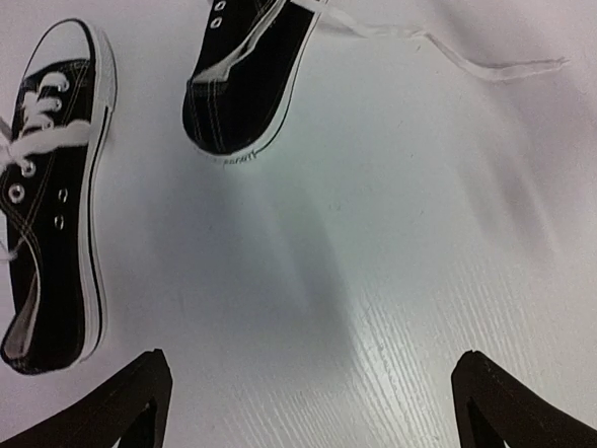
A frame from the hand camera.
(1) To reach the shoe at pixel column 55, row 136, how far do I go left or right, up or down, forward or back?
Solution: 5.2 inches left, 2.2 inches up, 3.0 inches forward
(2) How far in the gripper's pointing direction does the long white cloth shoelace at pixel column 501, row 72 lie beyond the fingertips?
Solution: roughly 8.0 inches
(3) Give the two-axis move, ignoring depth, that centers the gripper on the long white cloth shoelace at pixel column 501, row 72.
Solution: 6.0 inches right, 3.0 inches up
